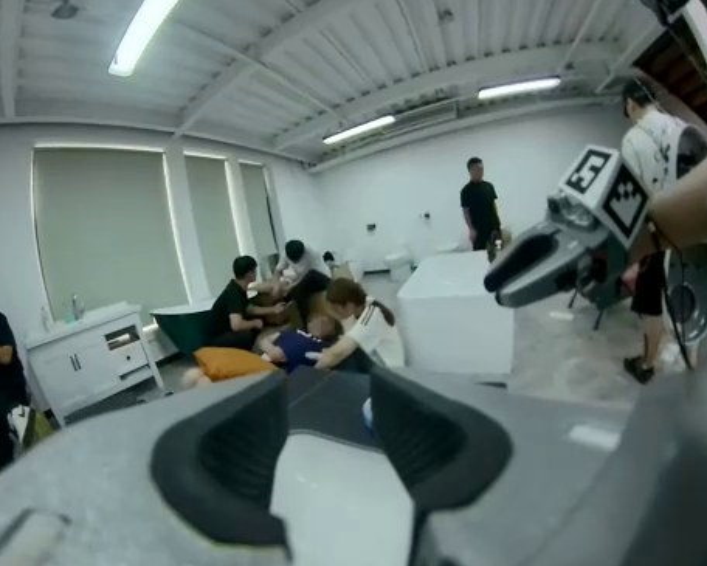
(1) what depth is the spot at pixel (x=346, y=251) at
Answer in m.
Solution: About 4.748 m.
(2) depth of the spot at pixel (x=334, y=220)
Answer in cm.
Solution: Around 488.1 cm.
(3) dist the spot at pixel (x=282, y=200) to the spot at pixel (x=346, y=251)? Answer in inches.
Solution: I get 65.0 in.
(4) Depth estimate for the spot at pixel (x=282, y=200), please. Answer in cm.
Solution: It's roughly 383.1 cm from the lens.
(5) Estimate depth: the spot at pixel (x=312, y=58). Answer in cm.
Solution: Somewhere near 168.0 cm.
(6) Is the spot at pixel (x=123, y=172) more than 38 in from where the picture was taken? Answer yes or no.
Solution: Yes
